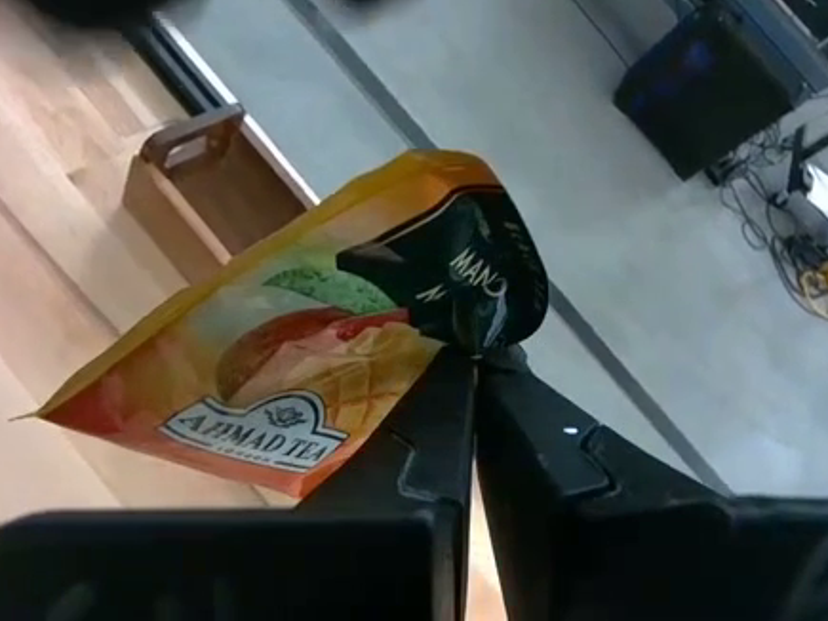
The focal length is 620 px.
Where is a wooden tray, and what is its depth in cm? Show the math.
Position in the image: (217, 191)
Endpoints: (150, 236), (268, 142)
Size in pixels = √((268 - 150)² + (236 - 142)²) = 151 px
Physical size ≈ 9.6 cm
Distance = focal length × physical size / size in pixels = 620 × 9.6 / 151 = 39.4 cm
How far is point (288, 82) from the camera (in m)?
1.659
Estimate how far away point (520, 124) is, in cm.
211.5
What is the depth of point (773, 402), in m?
2.133
